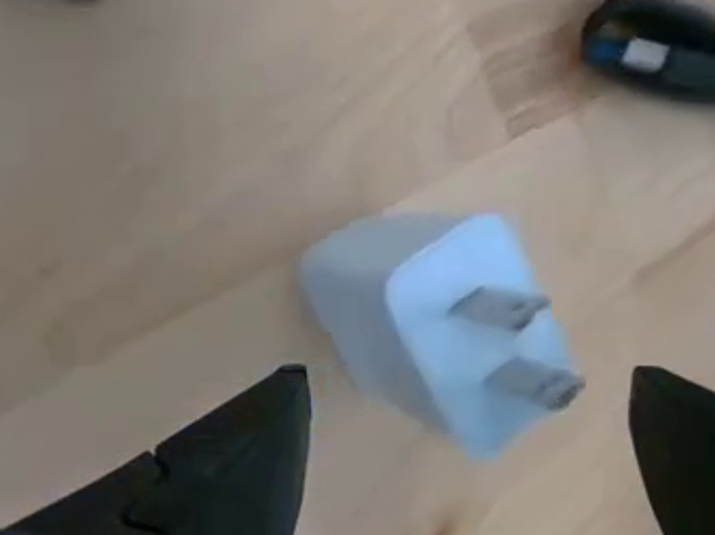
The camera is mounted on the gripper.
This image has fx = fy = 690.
How far do the arm's fingertips sit from the white plug cube? A rough figure will do.
Answer:
0.02 meters
